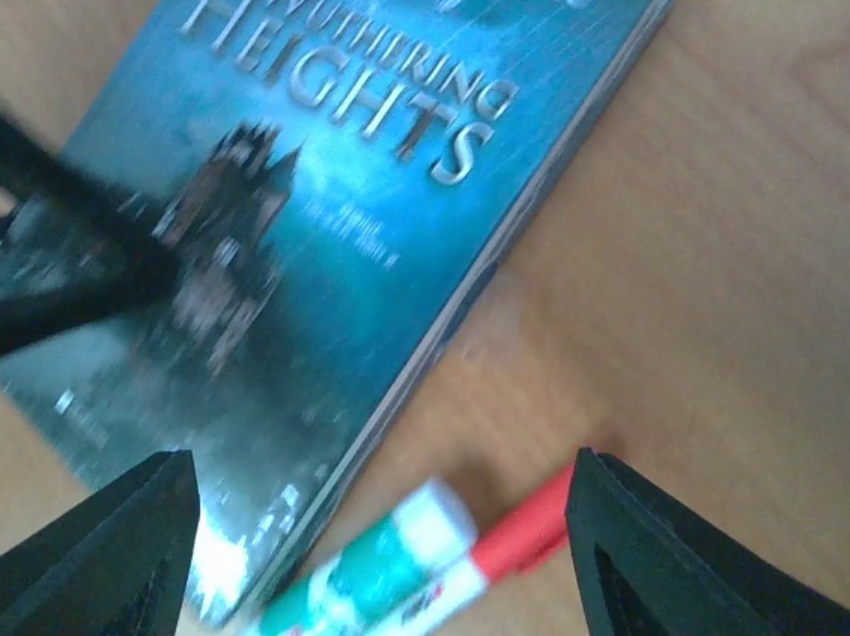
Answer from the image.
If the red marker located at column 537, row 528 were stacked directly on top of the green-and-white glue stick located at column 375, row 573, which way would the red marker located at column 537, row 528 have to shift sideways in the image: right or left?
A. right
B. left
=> B
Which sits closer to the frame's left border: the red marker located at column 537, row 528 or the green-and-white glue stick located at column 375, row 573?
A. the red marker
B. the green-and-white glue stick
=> B
